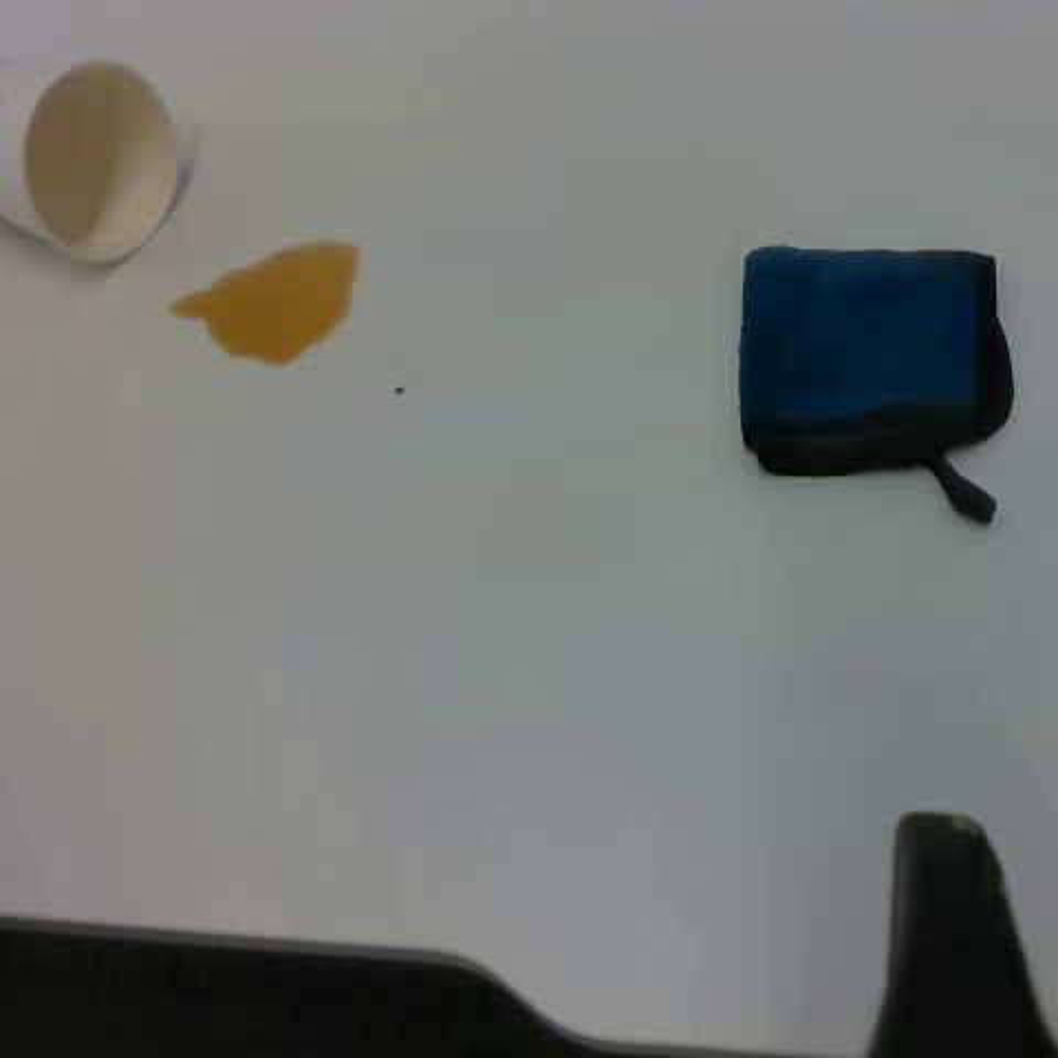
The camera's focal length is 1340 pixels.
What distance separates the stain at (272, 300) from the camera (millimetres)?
622 mm
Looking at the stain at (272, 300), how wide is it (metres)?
0.072 m
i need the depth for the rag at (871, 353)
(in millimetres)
578 mm
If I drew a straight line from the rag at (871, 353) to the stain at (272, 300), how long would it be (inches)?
10.9 in
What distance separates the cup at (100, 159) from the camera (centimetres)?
63.4 cm
